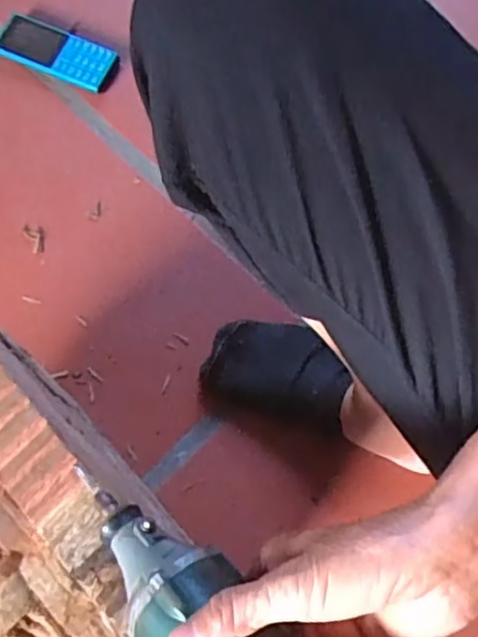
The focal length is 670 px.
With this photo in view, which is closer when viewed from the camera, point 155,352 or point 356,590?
point 356,590

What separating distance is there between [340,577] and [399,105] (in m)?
0.19

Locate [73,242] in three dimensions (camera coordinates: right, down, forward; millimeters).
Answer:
(-164, -75, 672)

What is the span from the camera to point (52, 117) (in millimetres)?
732

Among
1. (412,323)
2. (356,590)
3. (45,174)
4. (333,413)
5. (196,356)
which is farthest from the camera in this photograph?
(45,174)

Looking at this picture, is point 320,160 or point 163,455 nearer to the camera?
point 320,160

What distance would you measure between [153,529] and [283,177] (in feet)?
0.61

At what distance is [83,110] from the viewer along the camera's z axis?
2.404ft

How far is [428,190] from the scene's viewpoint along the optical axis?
0.28 m

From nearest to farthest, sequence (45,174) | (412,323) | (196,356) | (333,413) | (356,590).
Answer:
(356,590) < (412,323) < (333,413) < (196,356) < (45,174)

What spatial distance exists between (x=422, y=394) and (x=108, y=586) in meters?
0.20

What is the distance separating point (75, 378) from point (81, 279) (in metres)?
0.10

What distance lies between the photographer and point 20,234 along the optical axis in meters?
0.68

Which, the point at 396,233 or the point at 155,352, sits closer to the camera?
the point at 396,233

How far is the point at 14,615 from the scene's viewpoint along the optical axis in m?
0.37

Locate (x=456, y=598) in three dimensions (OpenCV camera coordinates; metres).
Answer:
(0.091, 0.117, 0.271)

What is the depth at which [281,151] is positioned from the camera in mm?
274

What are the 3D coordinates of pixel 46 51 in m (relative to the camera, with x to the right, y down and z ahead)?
(-0.204, -0.283, 0.730)

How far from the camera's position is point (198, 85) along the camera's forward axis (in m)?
0.27

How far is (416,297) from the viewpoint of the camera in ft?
1.02

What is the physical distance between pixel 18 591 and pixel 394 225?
283 millimetres

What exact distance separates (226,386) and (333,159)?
0.35 m

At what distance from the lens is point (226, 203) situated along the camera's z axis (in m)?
0.30
